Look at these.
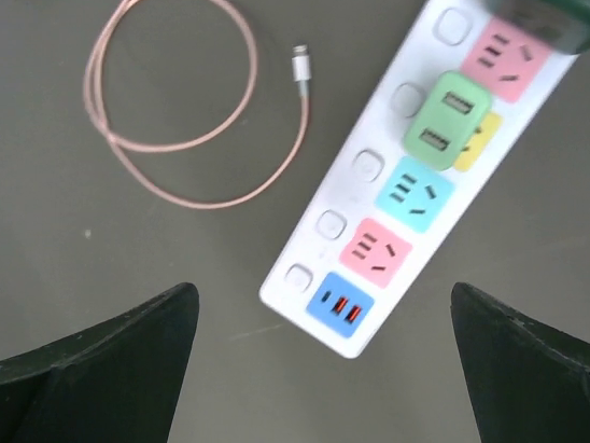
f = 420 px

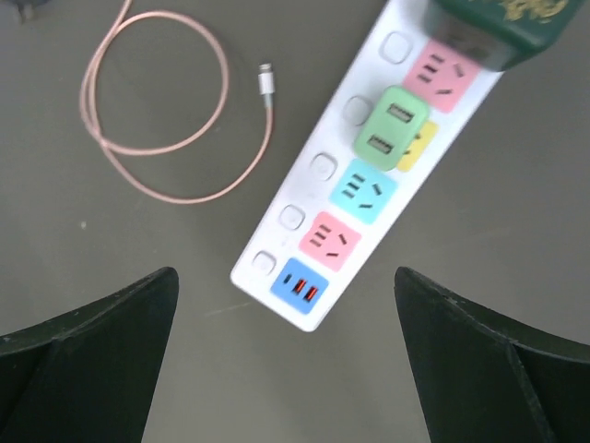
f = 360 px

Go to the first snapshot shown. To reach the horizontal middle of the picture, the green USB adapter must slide left.
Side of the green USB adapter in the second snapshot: right.
